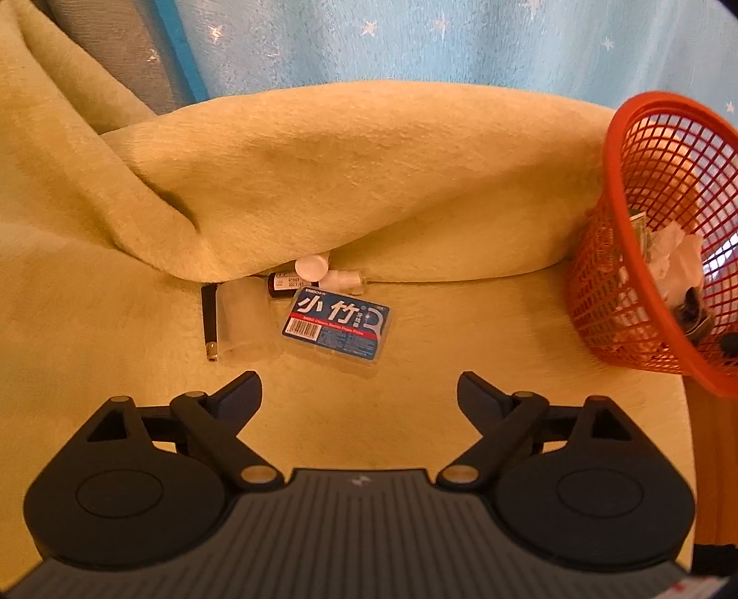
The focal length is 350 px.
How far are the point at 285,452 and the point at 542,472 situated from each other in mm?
203

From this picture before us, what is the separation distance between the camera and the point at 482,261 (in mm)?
273

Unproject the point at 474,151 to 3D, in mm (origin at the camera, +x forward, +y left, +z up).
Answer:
(186, -66, 91)

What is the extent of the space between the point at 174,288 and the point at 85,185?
0.128 m

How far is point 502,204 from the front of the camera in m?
0.229

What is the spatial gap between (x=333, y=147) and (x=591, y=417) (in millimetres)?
183

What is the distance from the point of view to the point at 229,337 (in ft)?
0.855

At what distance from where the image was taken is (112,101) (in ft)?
0.595

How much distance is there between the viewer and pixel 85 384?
163 millimetres

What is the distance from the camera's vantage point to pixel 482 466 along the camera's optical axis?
6.3 cm

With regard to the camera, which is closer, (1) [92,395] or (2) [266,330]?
(1) [92,395]

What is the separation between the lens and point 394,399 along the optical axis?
0.805ft

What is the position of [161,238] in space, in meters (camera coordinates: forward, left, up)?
(0.216, 0.148, 0.047)

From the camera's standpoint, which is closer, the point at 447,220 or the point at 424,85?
the point at 424,85

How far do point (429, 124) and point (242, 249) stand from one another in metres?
0.162

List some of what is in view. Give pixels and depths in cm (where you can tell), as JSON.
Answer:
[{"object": "small brown bottle", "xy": [282, 284], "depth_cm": 27.7}, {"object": "clear case", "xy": [244, 317]}, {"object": "orange mesh basket", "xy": [595, 286]}, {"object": "blue dental floss box", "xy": [336, 327], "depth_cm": 24.6}, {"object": "yellow blanket", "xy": [415, 194], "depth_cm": 20.6}]

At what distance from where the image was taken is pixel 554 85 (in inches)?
10.00
